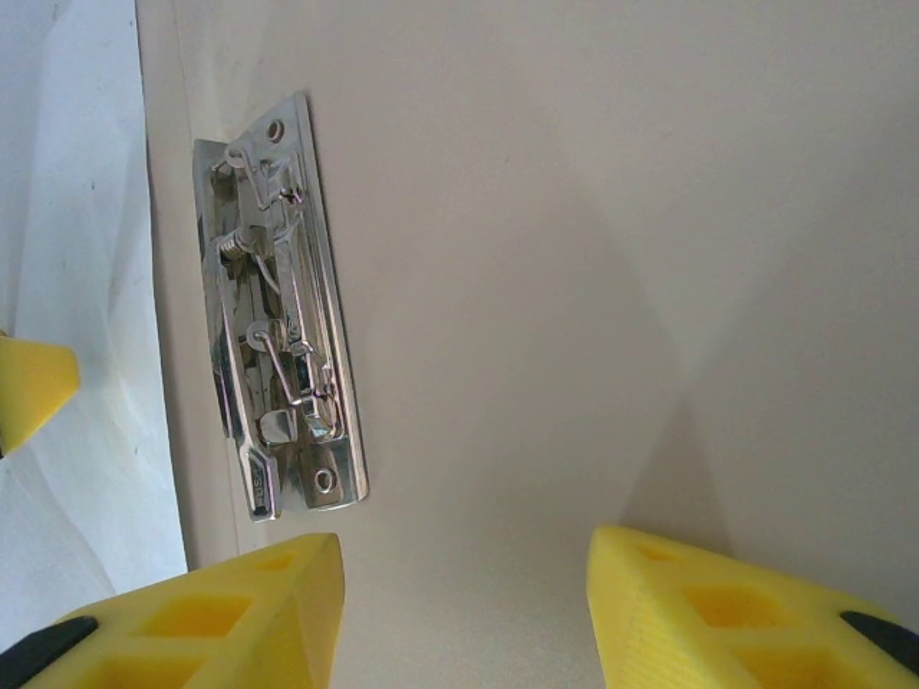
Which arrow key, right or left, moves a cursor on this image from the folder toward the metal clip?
Left.
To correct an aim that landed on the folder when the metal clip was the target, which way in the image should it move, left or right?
Left.
